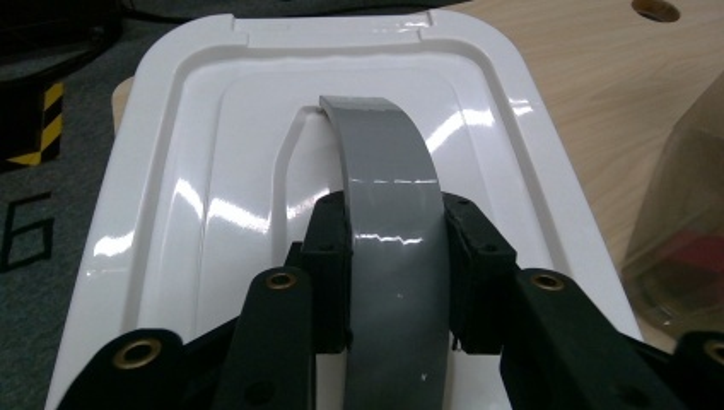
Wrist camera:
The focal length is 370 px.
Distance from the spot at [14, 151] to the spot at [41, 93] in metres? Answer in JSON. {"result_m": 0.253}
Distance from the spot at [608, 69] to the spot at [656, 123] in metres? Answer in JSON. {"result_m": 0.074}
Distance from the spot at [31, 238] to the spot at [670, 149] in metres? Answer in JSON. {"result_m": 1.232}
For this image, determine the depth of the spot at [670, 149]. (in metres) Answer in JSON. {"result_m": 0.298}
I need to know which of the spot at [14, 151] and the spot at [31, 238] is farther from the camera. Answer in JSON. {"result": "spot at [14, 151]"}
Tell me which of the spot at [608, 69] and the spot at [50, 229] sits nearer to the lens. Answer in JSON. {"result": "spot at [608, 69]"}
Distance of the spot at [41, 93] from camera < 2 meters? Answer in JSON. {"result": true}
